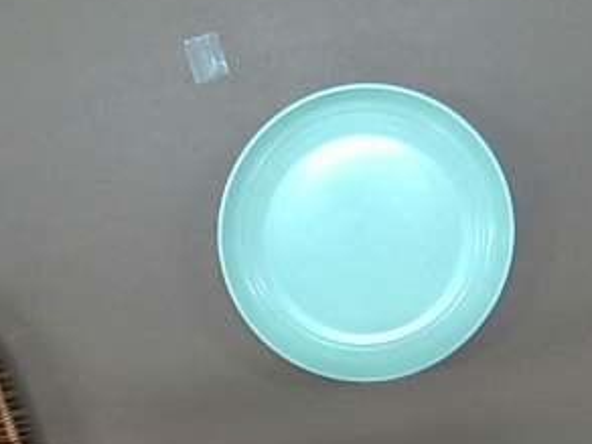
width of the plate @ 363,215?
19.7 centimetres
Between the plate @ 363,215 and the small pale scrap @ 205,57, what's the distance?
15.0 centimetres
